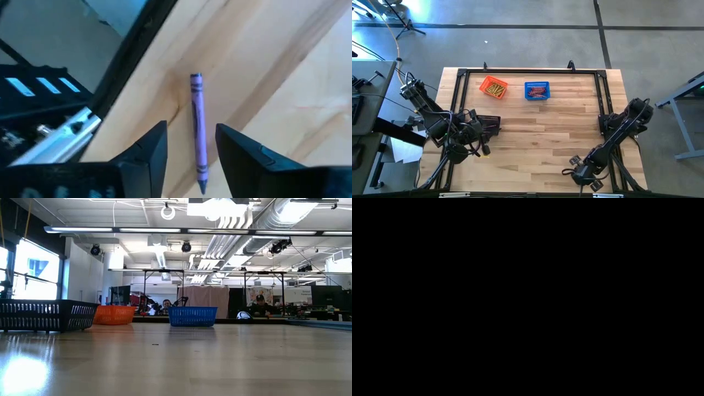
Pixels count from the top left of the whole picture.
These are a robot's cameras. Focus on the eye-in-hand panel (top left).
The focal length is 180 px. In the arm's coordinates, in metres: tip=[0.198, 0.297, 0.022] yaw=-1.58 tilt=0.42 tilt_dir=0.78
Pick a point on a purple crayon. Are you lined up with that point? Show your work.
Purple crayon: pixel (197, 132)
Going straight down, the gripper lands at: (203, 122)
Offset right in the picture ≈ -0.005 m
Offset up in the picture ≈ -0.008 m
Picture right, in the arm's axes = (cos(yaw), sin(yaw)) = (cos(-1.58), sin(-1.58)) = (-0.009, -1.000)
Picture up, in the arm's axes = (-sin(yaw), cos(yaw)) = (1.000, -0.009)
Move = offset right × picture right + offset up × picture up = -0.005 × (-0.009, -1.000) + (-0.008) × (1.000, -0.009) = (-0.008, 0.005) m
New position = tip + move = (0.198, 0.297) + (-0.008, 0.005) = (0.190, 0.302) m
Distance to move = √((-0.008)² + 0.005²) = 0.009 m
Lined up (within 0.02 m)? 0.009 < 0.02, so yes
